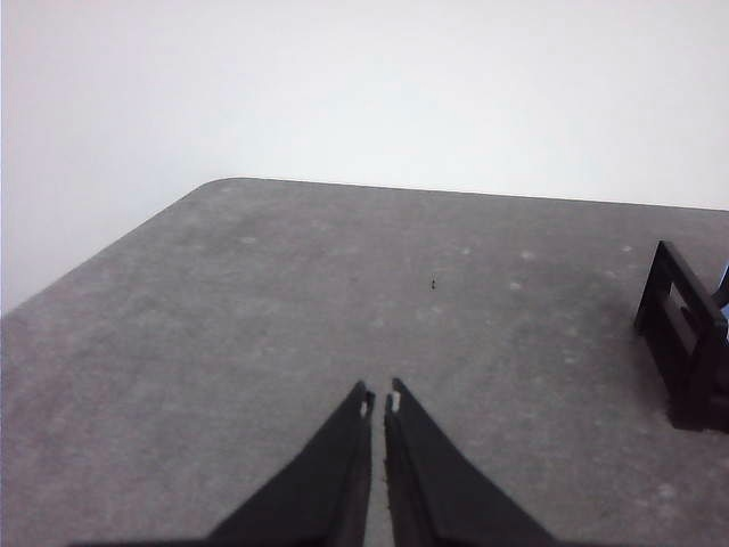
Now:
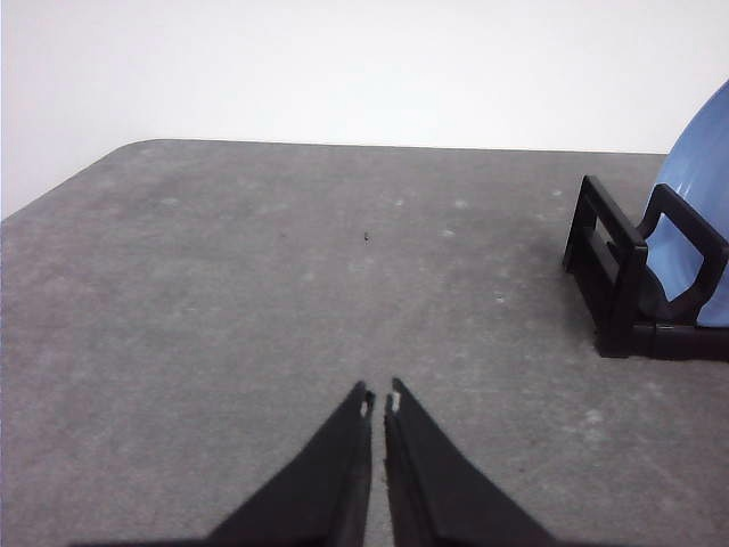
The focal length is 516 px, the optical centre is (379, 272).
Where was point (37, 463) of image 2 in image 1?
[132, 490]
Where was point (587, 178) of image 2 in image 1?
[662, 243]
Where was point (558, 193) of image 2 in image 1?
[628, 248]
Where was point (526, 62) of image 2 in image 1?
[598, 116]
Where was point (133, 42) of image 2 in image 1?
[223, 90]
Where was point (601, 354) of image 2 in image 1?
[675, 425]
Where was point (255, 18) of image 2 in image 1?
[336, 71]
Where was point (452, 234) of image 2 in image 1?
[519, 287]
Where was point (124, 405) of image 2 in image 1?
[210, 439]
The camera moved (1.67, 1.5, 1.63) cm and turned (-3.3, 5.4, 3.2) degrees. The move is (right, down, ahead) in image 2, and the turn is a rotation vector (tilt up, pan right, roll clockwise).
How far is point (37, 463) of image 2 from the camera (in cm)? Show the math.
In image 1: (132, 490)
Lens distortion: small
Corrected for the turn = (132, 490) rotated by (3.3, -5.4, -3.2) degrees = (88, 481)
Parallax in x = 88 − 37 = 51 px
Pixels from centre = 88 − 379 = -291 px
Depth = (focal length × move right − pixels from centre × move ahead) / parallax = (516 × 1.67 − (-291) × 1.63) / 51 = (861.72 − (-474.33)) / 51 = 1336.05 / 51 = 26.2 cm
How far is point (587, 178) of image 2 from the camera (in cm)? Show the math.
In image 1: (662, 243)
Lens distortion: small
Corrected for the turn = (662, 243) rotated by (3.3, -5.4, -3.2) degrees = (600, 201)
Parallax in y = 201 − 178 = 23 px
Pixels from centre = 201 − 272 = -71 px
Depth = (focal length × move down − pixels from centre × move ahead) / parallax = (516 × 1.5 − (-71) × 1.63) / 23 = (774 − (-115.73)) / 23 = 889.73 / 23 = 38.7 cm
